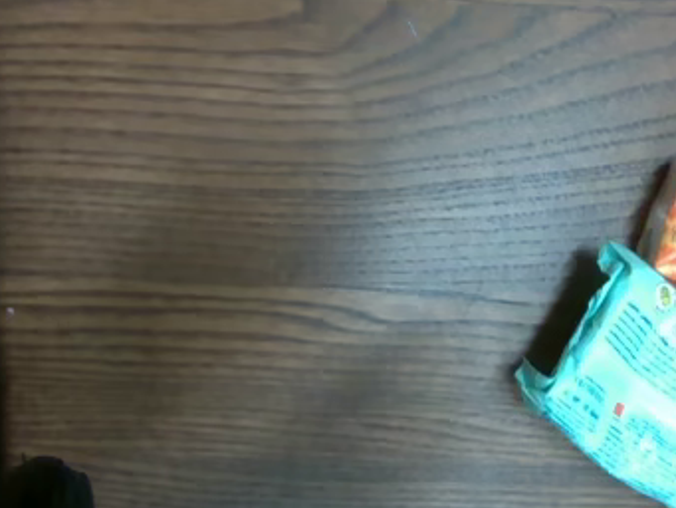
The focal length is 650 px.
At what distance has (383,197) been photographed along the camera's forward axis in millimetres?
268

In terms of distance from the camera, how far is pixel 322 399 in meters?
0.27

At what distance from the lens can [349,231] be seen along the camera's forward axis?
26.8 centimetres

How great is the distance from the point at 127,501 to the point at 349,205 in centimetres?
15.2

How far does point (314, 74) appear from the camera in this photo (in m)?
0.27

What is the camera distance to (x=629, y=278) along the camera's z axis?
0.760 feet

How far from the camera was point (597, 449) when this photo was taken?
0.24 metres

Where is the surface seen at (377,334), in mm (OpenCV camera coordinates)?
(17, 33, 267)

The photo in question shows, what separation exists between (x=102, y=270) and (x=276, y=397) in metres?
0.09

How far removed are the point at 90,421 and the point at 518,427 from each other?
0.582 ft

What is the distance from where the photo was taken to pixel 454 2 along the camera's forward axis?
26.9cm

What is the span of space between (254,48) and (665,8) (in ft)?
0.57

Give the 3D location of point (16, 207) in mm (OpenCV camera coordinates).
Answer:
(-131, -19, 274)

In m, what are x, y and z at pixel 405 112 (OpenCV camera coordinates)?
(0.028, -0.059, 0.269)

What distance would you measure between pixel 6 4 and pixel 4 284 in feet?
0.38

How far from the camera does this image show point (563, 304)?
265 millimetres

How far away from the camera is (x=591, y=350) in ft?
0.75

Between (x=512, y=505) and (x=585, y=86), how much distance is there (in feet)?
0.59
